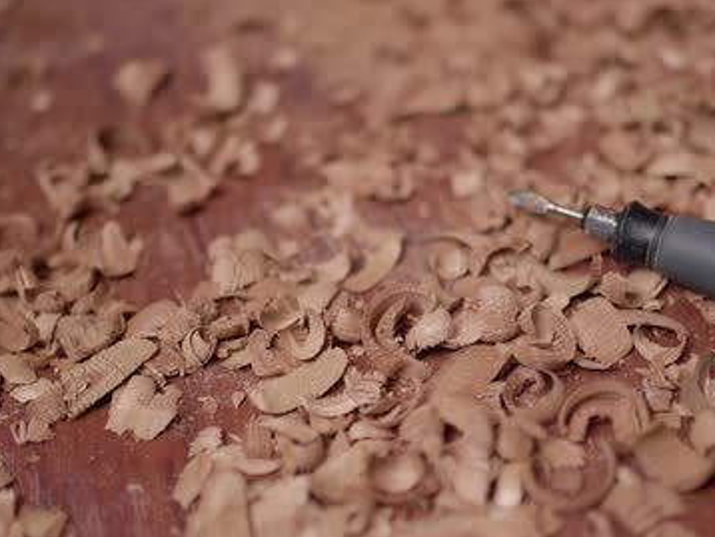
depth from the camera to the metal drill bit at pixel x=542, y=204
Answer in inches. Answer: It's about 10.5 in away.
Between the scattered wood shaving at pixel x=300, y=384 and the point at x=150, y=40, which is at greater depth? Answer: The point at x=150, y=40 is the more distant one.
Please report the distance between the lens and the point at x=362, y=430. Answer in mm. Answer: 236 mm, roughly.
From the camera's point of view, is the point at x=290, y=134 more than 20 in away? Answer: no
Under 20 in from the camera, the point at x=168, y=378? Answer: yes
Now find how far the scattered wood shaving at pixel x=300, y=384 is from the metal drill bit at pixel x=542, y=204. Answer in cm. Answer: 7.1 cm
